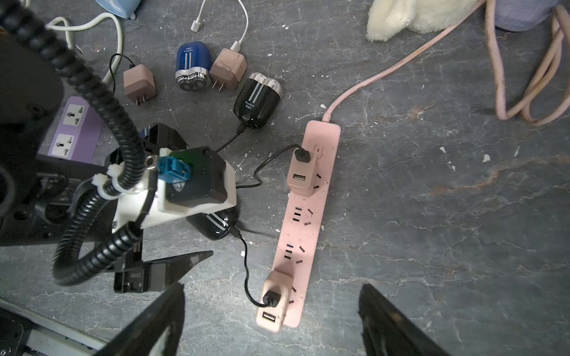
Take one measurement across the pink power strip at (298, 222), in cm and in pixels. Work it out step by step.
Physical size ≈ 4.5 cm
Opposite edges: (283, 219), (320, 227)
Size in pixels = sqrt((320 - 283)^2 + (227 - 219)^2) = 38 px
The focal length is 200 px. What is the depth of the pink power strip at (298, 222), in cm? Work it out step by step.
Depth = focal length * physical size / size in pixels = 200 * 4.5 / 38 = 23.7 cm
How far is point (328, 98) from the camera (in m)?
0.297
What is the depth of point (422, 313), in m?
0.230
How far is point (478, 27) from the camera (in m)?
0.281
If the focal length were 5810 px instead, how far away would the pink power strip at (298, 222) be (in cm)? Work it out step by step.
Depth = focal length * physical size / size in pixels = 5810 * 4.5 / 38 = 688.0 cm
